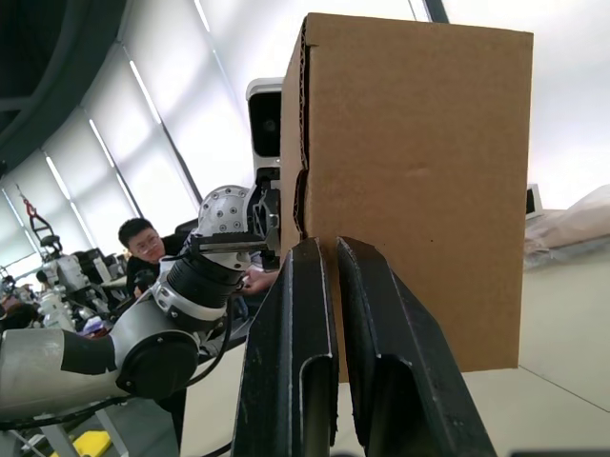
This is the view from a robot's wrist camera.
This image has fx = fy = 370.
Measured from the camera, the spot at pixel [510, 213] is 4.3 inches away.
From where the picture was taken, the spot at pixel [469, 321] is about 4.3 inches away.
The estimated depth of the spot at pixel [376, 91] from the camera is 3.9 inches.
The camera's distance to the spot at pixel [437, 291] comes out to 4.3 inches.
